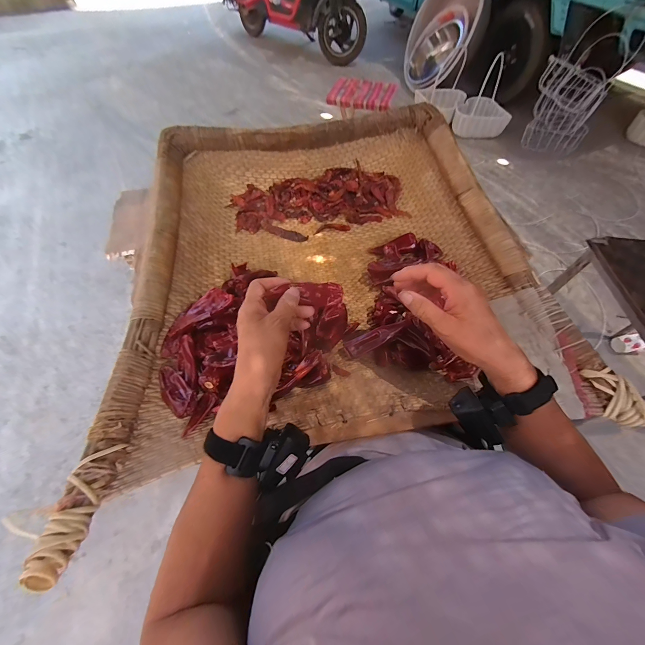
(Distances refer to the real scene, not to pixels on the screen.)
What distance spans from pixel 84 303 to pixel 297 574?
3.993 feet

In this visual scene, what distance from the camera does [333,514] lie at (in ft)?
0.847

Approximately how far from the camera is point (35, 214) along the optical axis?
4.378 ft

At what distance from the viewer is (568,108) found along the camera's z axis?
148.0 cm

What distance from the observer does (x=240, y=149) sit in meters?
0.578

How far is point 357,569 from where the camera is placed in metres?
0.207

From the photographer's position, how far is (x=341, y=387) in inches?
15.88

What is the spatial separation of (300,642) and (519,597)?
0.446ft

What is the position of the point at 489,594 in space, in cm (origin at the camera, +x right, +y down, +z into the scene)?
(9.9, 16.1, 17.1)

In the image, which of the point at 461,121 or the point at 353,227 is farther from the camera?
the point at 461,121

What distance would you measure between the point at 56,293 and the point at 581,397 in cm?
151.3

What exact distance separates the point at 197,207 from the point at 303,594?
590mm

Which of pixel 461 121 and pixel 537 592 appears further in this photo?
pixel 461 121

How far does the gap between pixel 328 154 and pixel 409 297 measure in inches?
18.15

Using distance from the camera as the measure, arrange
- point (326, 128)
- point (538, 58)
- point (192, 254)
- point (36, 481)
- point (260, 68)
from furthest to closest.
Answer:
point (260, 68) → point (538, 58) → point (36, 481) → point (326, 128) → point (192, 254)

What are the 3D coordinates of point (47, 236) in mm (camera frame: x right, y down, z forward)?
(-1194, -371, 1257)

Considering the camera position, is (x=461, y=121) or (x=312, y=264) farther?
(x=461, y=121)

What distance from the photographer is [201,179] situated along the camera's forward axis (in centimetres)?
58.6

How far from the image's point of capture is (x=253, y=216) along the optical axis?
59.5cm

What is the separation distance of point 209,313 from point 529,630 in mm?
415

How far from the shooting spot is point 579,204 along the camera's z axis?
53.95 inches

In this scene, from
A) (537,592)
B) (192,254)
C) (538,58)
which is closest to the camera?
(537,592)

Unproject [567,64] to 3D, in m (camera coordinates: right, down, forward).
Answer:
(1.181, -1.241, 1.395)
